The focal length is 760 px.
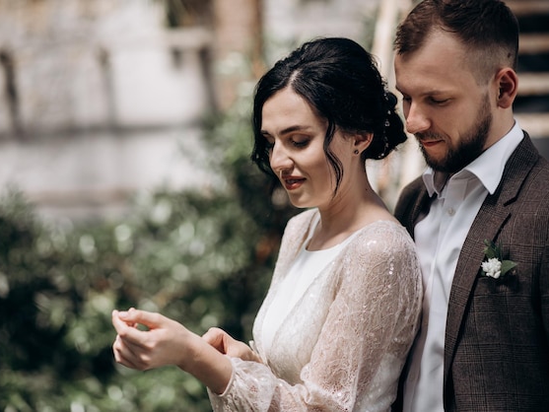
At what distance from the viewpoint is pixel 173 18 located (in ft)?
22.9

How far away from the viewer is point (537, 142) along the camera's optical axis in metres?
5.46

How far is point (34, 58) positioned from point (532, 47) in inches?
174

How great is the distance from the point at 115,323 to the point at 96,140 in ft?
18.1

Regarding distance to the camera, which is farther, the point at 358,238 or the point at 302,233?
the point at 302,233

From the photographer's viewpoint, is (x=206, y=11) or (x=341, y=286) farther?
(x=206, y=11)

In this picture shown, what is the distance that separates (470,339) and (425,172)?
589 millimetres

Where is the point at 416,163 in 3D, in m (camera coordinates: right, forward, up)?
(0.79, 4.25, 0.24)

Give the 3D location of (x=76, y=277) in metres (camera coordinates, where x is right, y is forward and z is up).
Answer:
(-1.54, 5.97, -0.56)

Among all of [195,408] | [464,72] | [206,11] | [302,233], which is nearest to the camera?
[464,72]

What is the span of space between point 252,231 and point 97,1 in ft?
9.55

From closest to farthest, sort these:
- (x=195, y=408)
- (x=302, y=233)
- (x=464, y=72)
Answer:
(x=464, y=72)
(x=302, y=233)
(x=195, y=408)

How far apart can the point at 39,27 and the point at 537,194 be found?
19.9 feet

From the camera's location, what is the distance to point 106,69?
23.3 feet

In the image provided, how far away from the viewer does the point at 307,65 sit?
7.34 feet

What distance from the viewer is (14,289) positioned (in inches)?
231

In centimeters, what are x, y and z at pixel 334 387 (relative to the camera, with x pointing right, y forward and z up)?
(16, 208, -50)

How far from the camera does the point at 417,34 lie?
6.89 feet

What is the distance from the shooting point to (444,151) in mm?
2138

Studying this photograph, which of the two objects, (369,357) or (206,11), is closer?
(369,357)

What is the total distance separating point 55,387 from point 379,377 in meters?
4.07

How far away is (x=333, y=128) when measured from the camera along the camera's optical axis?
219 cm

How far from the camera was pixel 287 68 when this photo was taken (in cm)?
227
